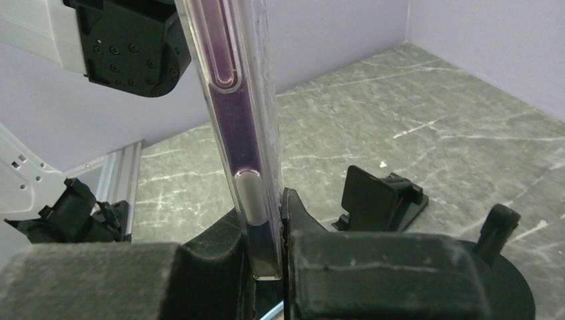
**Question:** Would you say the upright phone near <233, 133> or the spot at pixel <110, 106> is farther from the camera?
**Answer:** The spot at pixel <110, 106>.

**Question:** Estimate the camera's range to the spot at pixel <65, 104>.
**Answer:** 59 cm.

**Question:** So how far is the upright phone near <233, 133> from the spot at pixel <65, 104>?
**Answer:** 69 cm.

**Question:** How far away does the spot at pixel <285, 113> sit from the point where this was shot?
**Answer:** 63 cm.

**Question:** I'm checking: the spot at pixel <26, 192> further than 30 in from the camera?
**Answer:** No.

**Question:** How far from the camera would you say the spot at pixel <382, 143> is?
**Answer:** 50 cm.

